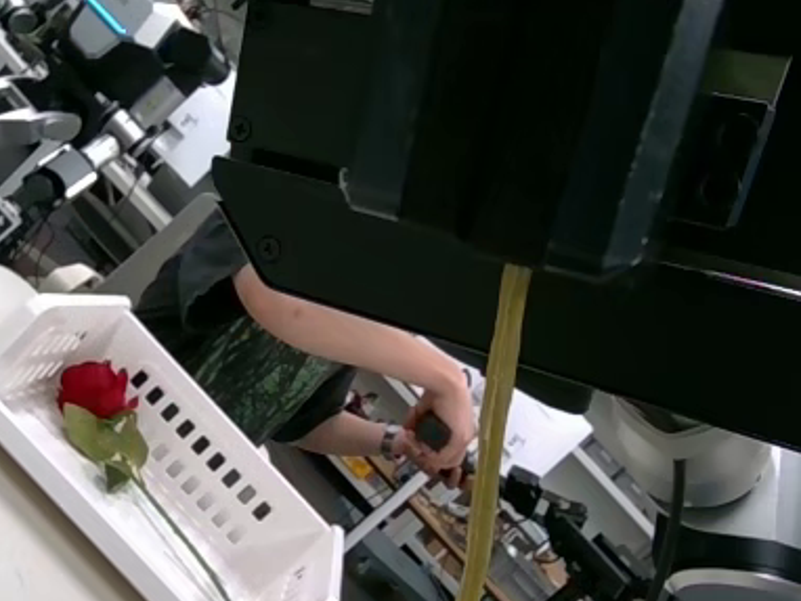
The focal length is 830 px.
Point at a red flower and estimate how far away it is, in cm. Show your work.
Location: (97, 388)
Opposite edges: (59, 390), (126, 390)
Apparent span = 126 − 59 = 67 px
Actual span ≈ 6.7 cm
Depth = focal length × actual span ÷ apparent span = 830 × 6.7 ÷ 67 = 83.0 cm
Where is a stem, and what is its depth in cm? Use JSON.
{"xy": [139, 478], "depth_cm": 82.6}
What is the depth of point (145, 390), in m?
0.907
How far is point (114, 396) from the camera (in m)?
0.823
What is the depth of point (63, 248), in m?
3.905
